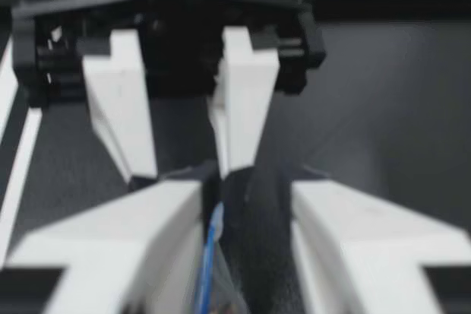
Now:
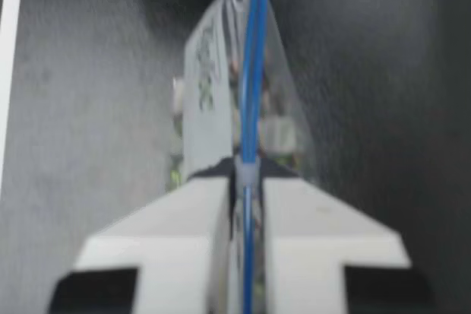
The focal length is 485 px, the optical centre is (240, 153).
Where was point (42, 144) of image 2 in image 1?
out of view
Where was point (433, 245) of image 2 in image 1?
out of view
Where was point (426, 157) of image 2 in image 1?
out of view
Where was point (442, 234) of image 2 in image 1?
out of view
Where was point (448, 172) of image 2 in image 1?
out of view
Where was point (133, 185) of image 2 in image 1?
out of view
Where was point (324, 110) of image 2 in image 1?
out of view
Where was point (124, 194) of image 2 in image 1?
out of view
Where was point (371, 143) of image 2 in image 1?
out of view
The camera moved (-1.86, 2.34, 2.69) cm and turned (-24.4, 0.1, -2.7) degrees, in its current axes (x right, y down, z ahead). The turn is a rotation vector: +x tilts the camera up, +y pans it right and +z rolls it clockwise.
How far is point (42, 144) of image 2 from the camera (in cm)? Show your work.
In image 1: out of view, so can't triangulate
Depth ≈ 34.4 cm
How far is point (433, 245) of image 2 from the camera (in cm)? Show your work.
In image 1: out of view, so can't triangulate
Depth ≈ 34.9 cm
